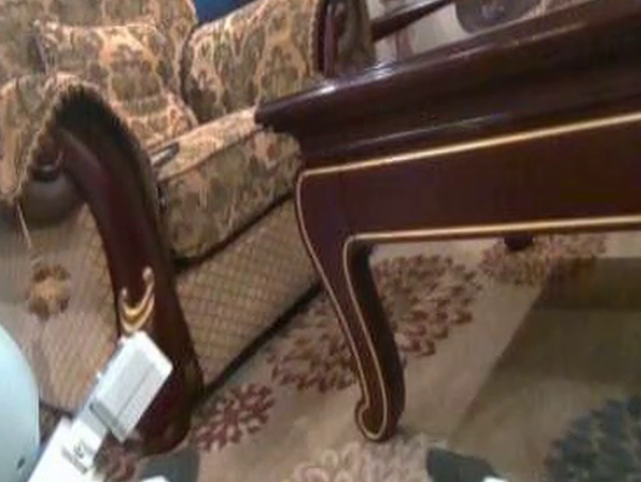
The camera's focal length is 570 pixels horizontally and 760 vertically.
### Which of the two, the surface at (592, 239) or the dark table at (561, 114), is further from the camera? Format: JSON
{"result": "surface at (592, 239)"}

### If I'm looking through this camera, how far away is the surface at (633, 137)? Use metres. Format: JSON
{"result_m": 0.655}

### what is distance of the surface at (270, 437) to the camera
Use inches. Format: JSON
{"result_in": 46.6}

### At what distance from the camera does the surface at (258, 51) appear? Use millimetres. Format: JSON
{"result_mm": 1752}

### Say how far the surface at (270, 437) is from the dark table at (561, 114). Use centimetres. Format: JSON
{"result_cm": 75.3}

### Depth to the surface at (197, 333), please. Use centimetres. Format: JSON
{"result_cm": 132.8}

